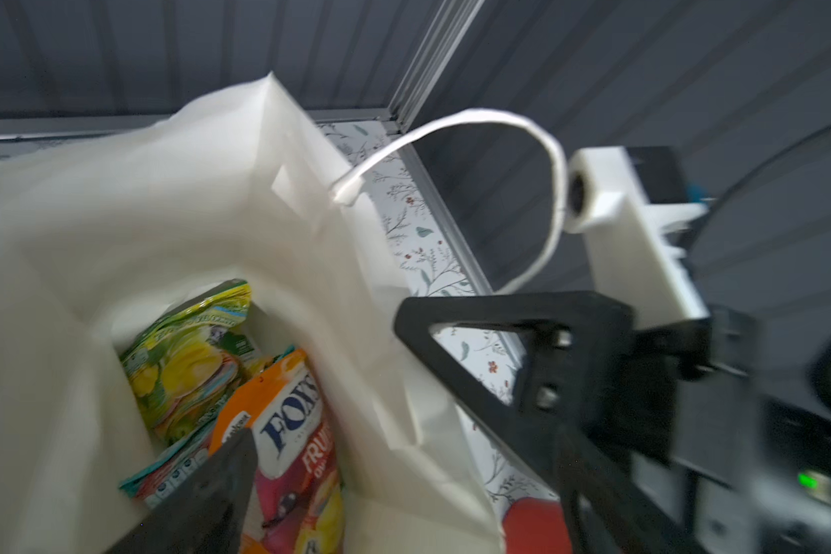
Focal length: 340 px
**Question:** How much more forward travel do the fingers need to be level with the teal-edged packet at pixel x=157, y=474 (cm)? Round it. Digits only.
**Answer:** 7

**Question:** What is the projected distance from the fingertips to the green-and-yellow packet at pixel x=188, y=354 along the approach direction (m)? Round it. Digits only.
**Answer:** 0.14

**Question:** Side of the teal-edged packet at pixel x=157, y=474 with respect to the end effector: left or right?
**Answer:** left

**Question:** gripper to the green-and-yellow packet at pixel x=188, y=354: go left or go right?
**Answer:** left

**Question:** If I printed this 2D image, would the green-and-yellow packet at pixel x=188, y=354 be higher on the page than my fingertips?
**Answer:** yes

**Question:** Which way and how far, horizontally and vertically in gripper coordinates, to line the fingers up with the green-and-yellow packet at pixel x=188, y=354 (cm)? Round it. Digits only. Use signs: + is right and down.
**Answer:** [-17, 10]

